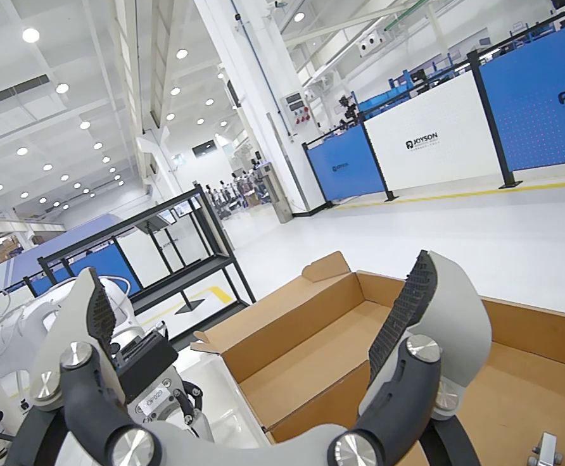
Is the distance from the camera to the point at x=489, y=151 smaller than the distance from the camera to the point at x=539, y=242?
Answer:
no
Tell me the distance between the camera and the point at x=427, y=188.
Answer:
3.80 metres
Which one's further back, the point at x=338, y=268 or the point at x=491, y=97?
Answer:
the point at x=491, y=97
